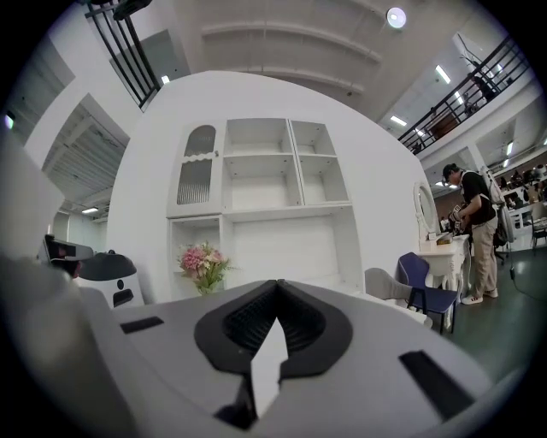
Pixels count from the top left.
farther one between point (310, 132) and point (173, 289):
point (310, 132)
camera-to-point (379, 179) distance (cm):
107.0
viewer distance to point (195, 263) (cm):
28.6
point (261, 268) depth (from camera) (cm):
79.1
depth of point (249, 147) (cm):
94.4
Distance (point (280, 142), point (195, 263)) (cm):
102.5
